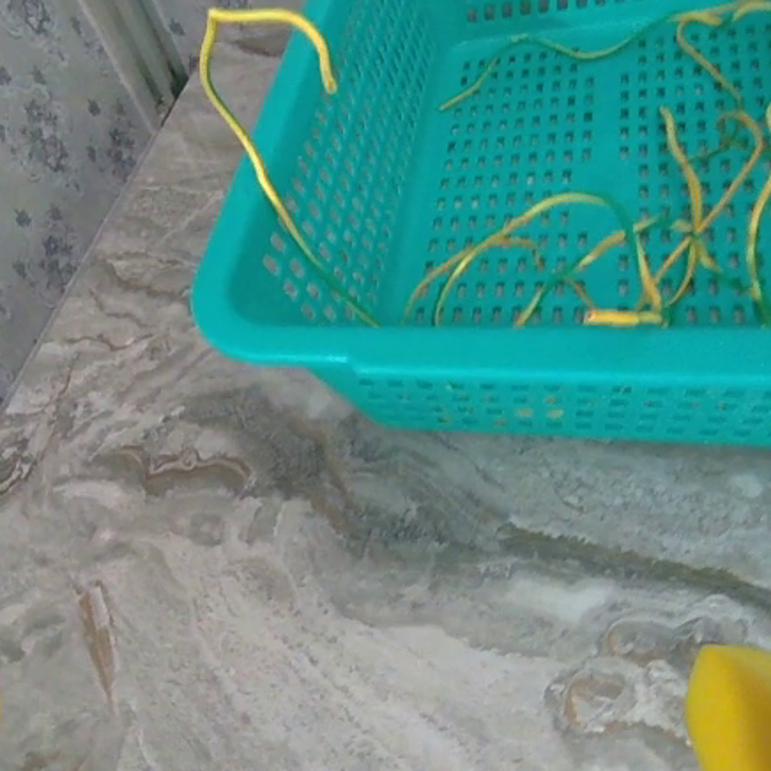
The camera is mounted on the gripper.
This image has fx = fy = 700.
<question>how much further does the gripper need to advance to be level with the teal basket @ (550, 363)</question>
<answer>Close to 10.1 cm.</answer>
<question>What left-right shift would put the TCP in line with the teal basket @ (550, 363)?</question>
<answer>5.5 cm right or so.</answer>
